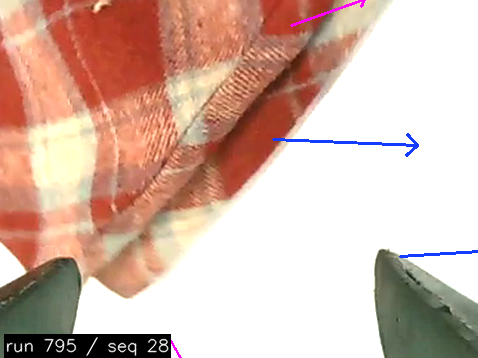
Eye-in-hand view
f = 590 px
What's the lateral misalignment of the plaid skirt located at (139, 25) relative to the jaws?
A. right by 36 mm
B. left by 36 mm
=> B. left by 36 mm
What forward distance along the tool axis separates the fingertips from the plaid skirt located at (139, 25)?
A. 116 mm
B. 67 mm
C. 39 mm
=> A. 116 mm
